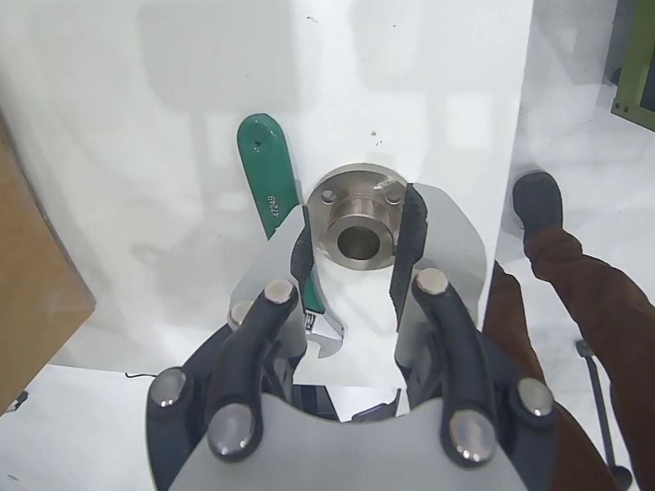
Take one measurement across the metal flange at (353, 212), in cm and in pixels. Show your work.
True size: about 4.7 cm
Edges: (346, 267), (361, 163)
Size in the image = sqrt((361 - 346)^2 + (267 - 163)^2) = 105 px
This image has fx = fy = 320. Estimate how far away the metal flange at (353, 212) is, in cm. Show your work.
Depth = focal length * true size / size in the image = 320 * 4.7 / 105 = 14.3 cm
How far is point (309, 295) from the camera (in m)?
0.183
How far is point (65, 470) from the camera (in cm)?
210.4
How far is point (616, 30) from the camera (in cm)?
59.8
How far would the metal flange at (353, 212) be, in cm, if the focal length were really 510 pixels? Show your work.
Depth = focal length * true size / size in the image = 510 * 4.7 / 105 = 22.8 cm
